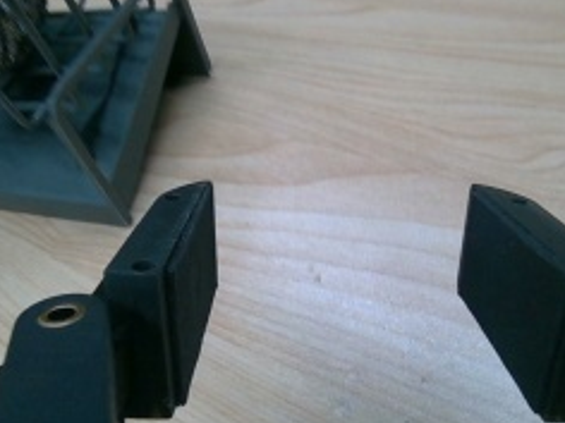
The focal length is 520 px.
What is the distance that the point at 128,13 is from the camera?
20.2cm

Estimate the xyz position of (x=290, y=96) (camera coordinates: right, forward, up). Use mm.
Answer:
(4, 228, 51)

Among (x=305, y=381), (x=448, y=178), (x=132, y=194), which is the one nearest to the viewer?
(x=305, y=381)

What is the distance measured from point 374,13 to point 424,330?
166 mm

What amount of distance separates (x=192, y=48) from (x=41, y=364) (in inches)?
7.84

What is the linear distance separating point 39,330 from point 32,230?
0.164m

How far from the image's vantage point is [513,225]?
0.287 feet

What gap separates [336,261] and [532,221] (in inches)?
3.56

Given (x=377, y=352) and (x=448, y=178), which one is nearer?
(x=377, y=352)

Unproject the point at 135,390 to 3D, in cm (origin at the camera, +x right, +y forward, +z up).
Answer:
(-2.2, 7.8, -2.7)

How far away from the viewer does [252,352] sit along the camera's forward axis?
6.34 inches

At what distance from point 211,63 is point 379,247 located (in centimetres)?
13.7

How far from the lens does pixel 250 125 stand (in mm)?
222

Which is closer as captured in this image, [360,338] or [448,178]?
[360,338]

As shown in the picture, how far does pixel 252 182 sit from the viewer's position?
0.203 m

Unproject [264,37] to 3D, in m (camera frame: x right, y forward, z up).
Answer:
(-0.009, 0.261, 0.088)

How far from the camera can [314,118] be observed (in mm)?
216

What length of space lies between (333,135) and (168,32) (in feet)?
0.269

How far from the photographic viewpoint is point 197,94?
9.57 inches

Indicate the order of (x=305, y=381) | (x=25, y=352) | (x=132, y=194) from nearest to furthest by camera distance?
(x=25, y=352) → (x=305, y=381) → (x=132, y=194)

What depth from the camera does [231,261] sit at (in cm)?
18.3

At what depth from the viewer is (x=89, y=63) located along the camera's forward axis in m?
0.188

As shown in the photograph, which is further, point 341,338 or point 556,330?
point 341,338
